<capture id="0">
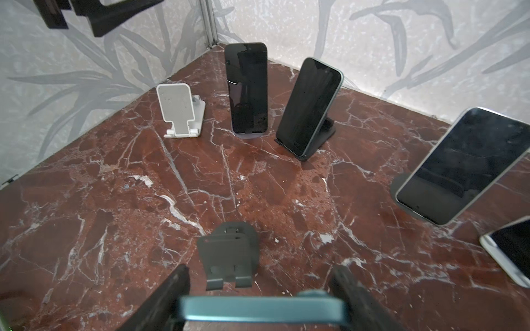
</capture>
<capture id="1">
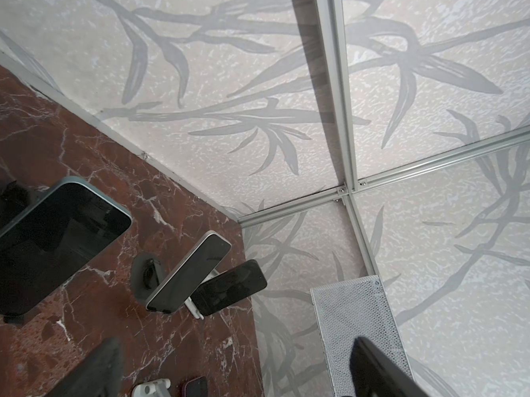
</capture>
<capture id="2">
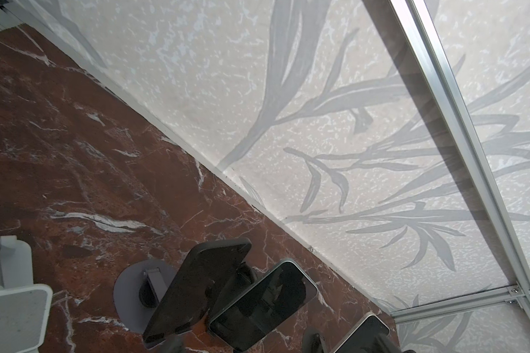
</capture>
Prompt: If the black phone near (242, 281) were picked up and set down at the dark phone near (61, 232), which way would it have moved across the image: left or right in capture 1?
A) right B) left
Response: B

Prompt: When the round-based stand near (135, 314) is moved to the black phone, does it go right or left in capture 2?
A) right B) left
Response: A

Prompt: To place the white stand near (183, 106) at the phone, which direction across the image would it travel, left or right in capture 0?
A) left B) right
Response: B

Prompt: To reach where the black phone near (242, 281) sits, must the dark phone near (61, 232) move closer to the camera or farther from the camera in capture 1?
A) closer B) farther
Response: B

